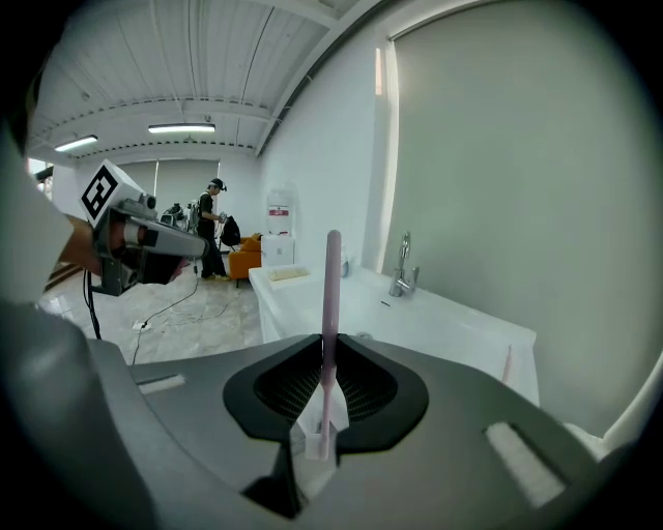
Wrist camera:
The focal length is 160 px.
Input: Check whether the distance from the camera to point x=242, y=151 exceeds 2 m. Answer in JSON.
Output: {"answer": true}
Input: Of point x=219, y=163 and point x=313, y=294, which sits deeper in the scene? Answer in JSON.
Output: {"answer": "point x=219, y=163"}
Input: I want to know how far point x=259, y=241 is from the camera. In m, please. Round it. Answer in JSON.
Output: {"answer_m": 2.2}
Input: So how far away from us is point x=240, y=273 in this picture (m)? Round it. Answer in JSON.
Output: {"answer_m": 2.2}
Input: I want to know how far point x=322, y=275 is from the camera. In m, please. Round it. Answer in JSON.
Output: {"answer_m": 0.8}
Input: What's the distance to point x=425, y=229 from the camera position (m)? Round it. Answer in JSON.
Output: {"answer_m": 0.7}
